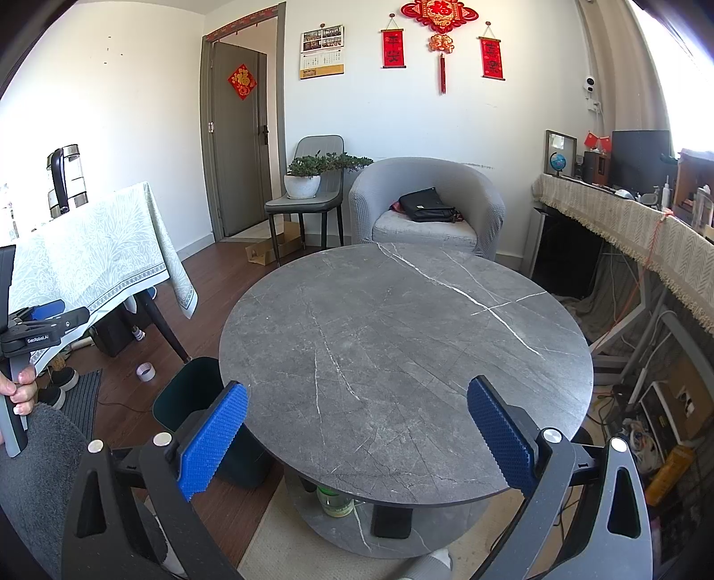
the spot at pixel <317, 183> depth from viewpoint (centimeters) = 151
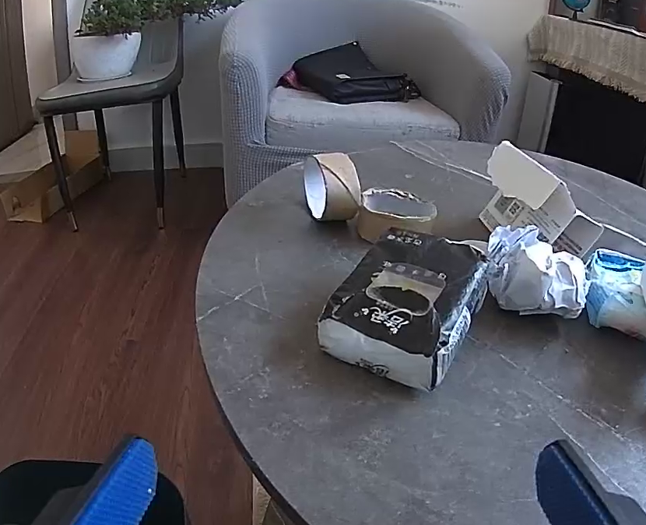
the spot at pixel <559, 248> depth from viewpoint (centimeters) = 27
